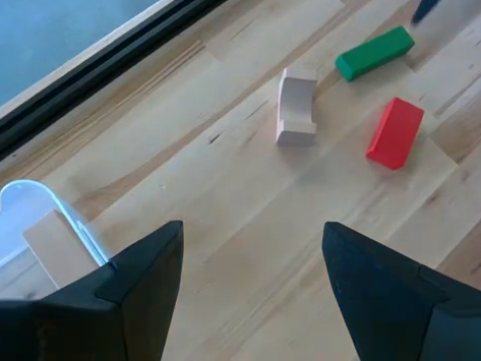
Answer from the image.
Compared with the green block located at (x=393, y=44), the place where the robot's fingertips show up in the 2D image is lower.
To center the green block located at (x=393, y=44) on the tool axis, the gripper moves 14.9 cm to the right and 7.2 cm up.
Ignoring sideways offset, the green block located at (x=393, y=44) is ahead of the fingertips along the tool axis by 25.0 cm.
